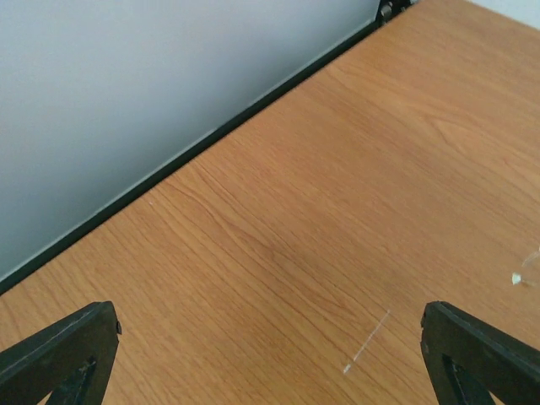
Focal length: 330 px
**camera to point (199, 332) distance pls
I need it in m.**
0.193 meters.

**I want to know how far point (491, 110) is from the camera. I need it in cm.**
28.9 centimeters.

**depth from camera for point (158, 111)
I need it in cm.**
28.3 centimeters.

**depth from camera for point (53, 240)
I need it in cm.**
28.6 centimeters.

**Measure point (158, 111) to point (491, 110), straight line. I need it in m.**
0.292 meters.

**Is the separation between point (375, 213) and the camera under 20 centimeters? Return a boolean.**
False

